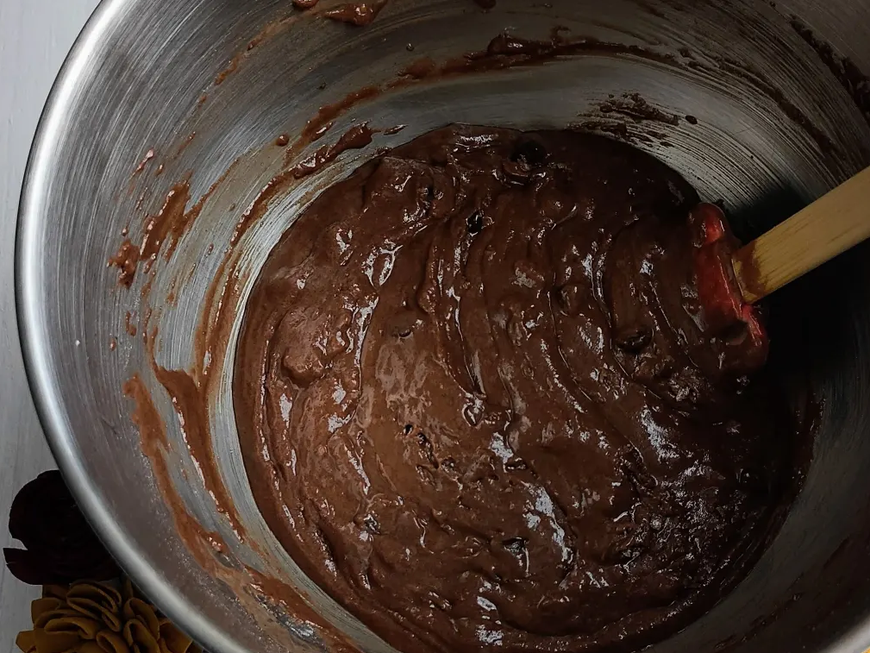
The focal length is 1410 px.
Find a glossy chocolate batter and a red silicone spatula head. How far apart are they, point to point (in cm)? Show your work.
Glossy chocolate batter: pixel (503, 400), depth ≈ 40.9 cm
Red silicone spatula head: pixel (724, 291), depth ≈ 38.9 cm
Gap across the image ≈ 6.8 cm
Depth gap = 40.9 - 38.9 = 2.0 cm
Total distance = sqrt(gap across the image^2 + depth gap^2) = sqrt(6.8^2 + 2.0^2) = 7.1 cm
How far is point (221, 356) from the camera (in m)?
0.40
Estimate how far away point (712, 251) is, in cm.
39.4
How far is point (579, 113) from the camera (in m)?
0.43
